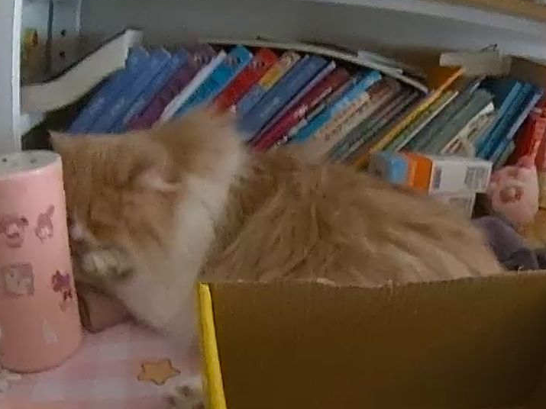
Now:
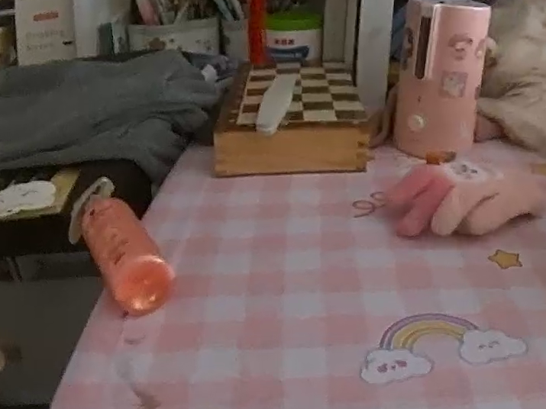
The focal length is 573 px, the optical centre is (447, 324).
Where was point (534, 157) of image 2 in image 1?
[156, 349]
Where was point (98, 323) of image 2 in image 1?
out of view
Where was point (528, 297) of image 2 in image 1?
out of view
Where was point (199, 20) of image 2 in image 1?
out of view
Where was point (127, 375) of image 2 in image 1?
out of view
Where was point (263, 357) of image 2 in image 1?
out of view
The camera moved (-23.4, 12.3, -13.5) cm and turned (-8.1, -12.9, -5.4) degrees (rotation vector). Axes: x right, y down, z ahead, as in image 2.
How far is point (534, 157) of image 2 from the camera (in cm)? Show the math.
In image 1: (156, 349)
Lens distortion: too large to triangulate
Estimated depth ≈ 60.8 cm
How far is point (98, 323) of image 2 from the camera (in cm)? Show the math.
In image 1: out of view, so can't triangulate
Estimated depth ≈ 31.7 cm
